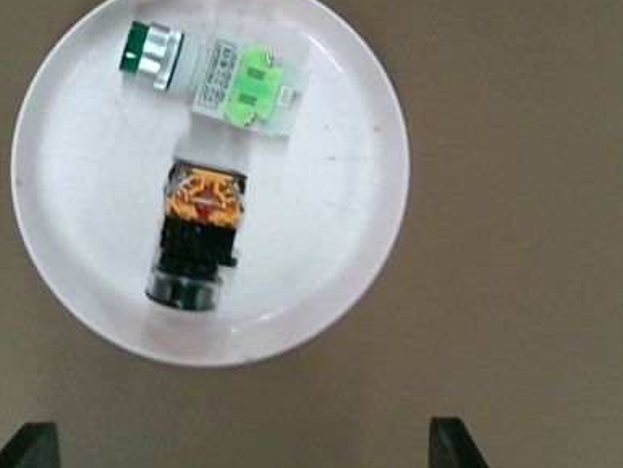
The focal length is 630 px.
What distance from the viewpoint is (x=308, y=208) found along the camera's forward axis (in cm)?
32.1

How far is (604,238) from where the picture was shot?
0.37 meters

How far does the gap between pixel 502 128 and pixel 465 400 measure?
15.6cm

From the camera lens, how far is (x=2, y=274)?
29.0cm

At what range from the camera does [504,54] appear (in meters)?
0.33

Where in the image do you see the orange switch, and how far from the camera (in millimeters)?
(199,234), 285 millimeters

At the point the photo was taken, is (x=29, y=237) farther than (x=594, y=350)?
No

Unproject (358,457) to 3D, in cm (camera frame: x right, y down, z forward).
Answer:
(2.6, 12.4, 35.9)

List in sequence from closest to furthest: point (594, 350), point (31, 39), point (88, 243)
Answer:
point (31, 39) < point (88, 243) < point (594, 350)

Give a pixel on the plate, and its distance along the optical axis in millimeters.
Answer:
[88,206], 292 millimeters

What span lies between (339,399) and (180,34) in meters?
0.21

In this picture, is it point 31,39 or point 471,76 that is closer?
point 31,39

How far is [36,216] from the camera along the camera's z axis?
0.927 ft

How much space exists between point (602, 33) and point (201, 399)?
0.961ft

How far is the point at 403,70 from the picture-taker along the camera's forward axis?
0.32 m

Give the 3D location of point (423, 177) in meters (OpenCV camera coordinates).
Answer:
(0.059, -0.030, 0.334)

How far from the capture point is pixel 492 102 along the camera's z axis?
335 millimetres

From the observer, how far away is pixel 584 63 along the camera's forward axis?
344mm

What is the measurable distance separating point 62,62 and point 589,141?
0.923 ft
